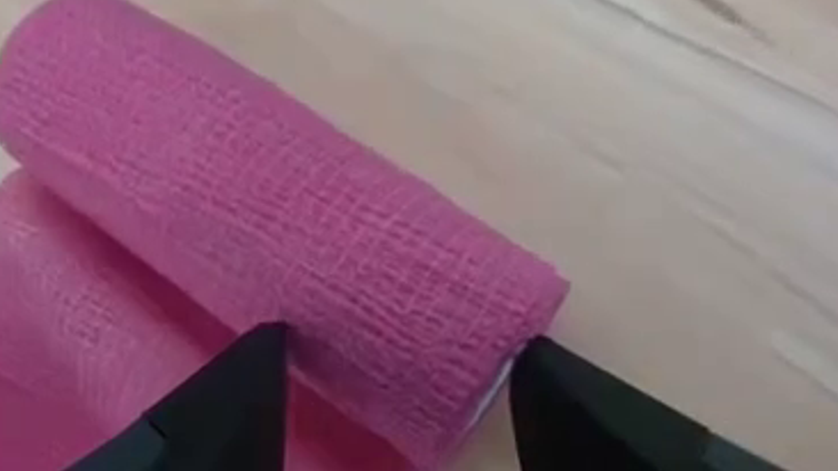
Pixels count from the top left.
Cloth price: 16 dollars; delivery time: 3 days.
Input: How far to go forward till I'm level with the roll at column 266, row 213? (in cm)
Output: About 0.7cm.
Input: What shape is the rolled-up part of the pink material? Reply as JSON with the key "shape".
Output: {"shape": "cylinder"}
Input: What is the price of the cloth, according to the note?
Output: 16 dollars
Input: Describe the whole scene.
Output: A pink, textured sheet of material, partly rolled up, lies on a pale surface that looks like wood. Two dark gripper fingers reach in from the bottom edge, on either side of one end of the roll. The picture is a slightly blurry close-up.
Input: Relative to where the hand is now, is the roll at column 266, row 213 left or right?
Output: Left.
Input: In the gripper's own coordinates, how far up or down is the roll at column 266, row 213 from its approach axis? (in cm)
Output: Up by 2.0cm.
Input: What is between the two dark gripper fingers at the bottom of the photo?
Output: The end of a pink rolled-up piece of textured material is between the gripper fingers.
